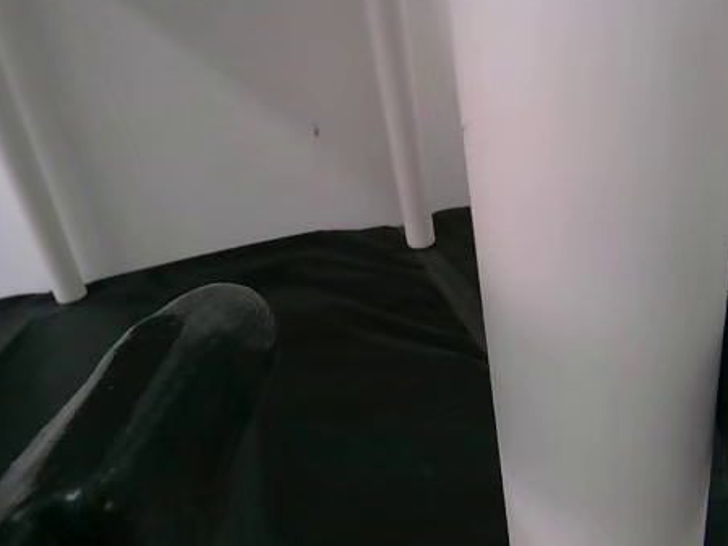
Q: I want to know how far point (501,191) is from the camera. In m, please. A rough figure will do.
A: Looks like 0.07 meters.
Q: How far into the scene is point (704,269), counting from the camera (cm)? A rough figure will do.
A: 7 centimeters.
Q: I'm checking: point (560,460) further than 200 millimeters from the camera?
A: no
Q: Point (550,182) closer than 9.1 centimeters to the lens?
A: yes
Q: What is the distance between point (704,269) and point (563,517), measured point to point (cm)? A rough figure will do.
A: I get 4 centimeters.
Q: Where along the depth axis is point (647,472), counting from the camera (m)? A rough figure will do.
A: Somewhere near 0.08 meters.
